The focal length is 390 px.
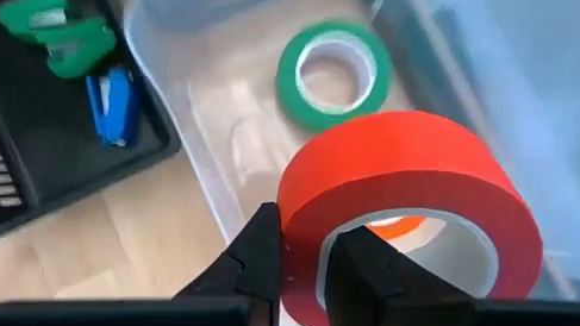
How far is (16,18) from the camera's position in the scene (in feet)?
0.69

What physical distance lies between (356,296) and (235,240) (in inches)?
1.03

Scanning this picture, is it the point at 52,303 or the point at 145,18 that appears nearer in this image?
the point at 52,303

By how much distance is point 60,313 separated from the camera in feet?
0.10

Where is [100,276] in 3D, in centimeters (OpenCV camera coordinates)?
(-11.0, 6.6, 21.8)

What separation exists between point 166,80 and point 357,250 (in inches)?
7.44

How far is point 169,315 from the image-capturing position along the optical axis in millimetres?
33

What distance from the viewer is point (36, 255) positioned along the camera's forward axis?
0.707 ft

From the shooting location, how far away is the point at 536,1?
0.863ft

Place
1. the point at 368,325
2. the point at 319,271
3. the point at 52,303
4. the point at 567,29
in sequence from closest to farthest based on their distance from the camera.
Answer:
the point at 52,303 → the point at 368,325 → the point at 319,271 → the point at 567,29

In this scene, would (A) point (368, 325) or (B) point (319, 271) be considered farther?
(B) point (319, 271)

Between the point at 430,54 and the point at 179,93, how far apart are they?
14.7 cm

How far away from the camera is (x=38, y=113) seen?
0.22 metres

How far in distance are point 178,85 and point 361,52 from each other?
0.359ft

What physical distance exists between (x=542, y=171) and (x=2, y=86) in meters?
0.34

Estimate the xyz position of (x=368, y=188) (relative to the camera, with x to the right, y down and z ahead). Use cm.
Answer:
(1.6, 0.5, 8.1)

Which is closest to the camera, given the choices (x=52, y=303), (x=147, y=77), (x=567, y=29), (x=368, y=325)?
(x=52, y=303)

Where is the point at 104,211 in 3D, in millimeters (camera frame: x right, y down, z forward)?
(-110, 28, 222)

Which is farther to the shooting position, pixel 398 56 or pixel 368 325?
pixel 398 56

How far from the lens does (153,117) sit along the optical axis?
0.22 m

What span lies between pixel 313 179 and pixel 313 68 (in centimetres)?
14.3

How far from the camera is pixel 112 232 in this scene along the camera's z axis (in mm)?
221

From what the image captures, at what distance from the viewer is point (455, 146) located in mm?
87
